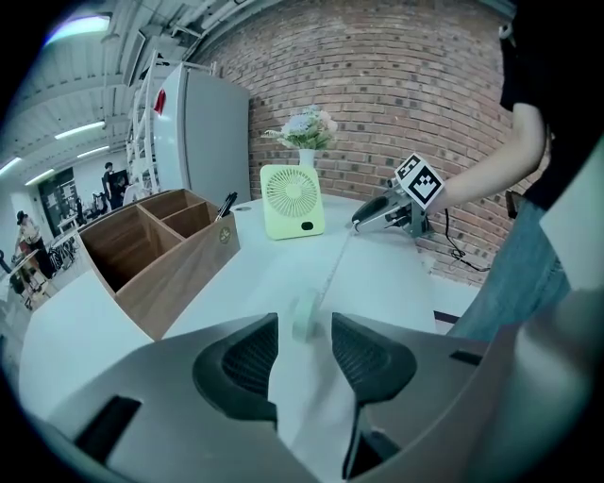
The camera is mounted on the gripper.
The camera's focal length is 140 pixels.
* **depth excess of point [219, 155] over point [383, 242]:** 43.5 cm
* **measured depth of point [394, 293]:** 18.1 cm
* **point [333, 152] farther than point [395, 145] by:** 16.5 cm
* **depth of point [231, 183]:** 91.3 cm
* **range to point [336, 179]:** 84.2 cm
